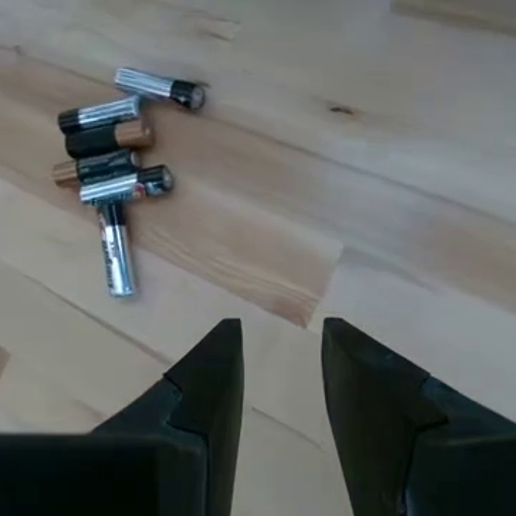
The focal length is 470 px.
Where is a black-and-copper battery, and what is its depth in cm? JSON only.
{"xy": [128, 135], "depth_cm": 24.4}
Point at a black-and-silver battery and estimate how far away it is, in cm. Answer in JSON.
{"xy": [157, 86], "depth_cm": 24.2}
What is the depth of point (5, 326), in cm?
26.9
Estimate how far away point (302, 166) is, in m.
0.226
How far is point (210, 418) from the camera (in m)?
0.063
